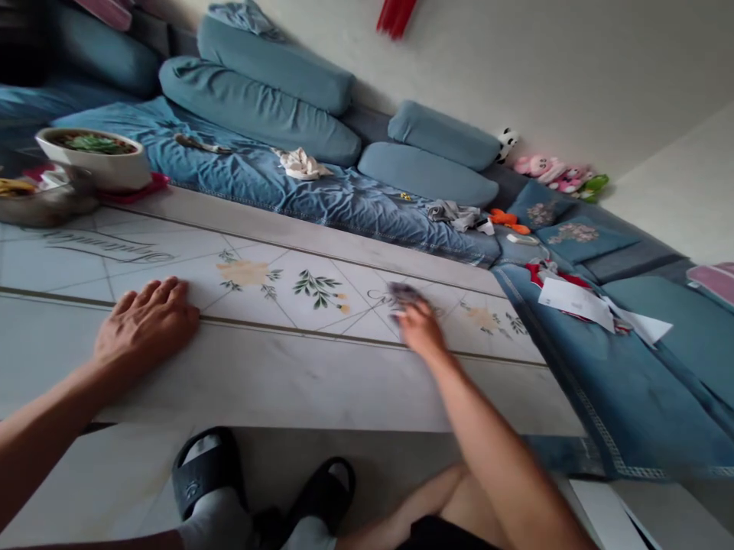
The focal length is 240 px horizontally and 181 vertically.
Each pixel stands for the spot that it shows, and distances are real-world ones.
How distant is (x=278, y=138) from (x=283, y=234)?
0.936 meters

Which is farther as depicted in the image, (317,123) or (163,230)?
(317,123)

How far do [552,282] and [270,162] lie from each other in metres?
1.432

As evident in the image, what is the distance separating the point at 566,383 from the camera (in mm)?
772

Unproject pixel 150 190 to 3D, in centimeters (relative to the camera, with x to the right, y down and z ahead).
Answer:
(-50.4, -26.2, 57.2)

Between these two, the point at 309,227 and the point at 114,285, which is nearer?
the point at 114,285

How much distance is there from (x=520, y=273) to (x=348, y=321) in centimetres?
99.3

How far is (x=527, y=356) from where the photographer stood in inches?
23.02

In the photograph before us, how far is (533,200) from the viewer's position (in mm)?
1526

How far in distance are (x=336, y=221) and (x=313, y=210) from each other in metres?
0.106

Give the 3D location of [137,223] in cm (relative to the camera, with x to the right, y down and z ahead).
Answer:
(-46.1, -13.6, 49.4)

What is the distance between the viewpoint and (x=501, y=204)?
5.156 feet

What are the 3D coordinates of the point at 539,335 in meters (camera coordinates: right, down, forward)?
(0.668, 0.312, 0.899)

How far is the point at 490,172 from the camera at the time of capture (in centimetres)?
146.3

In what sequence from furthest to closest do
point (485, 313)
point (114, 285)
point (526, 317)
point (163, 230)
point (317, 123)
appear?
point (317, 123) → point (526, 317) → point (485, 313) → point (163, 230) → point (114, 285)

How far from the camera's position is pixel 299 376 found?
380mm

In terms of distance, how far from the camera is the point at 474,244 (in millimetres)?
1141

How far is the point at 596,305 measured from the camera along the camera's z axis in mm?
994

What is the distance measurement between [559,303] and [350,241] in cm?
94.0

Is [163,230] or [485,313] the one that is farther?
[485,313]

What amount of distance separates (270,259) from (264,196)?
0.550 metres

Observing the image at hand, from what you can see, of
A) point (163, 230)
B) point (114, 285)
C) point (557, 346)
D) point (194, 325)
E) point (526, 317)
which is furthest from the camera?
point (526, 317)

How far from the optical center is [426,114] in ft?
3.808
